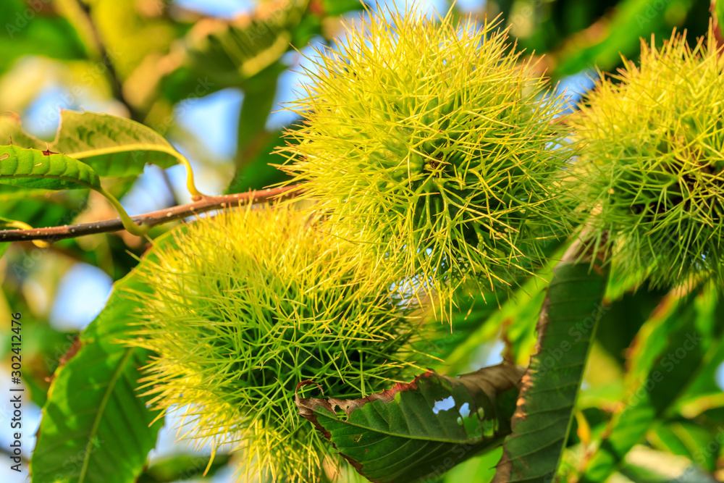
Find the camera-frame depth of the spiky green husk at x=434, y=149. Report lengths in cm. 16 centimetres
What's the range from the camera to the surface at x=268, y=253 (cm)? 18 centimetres
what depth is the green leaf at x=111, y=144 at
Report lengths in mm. 208 millimetres
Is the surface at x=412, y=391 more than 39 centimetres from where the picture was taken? No
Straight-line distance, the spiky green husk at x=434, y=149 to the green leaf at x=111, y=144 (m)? 0.11 metres
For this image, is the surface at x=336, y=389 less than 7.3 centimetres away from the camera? No
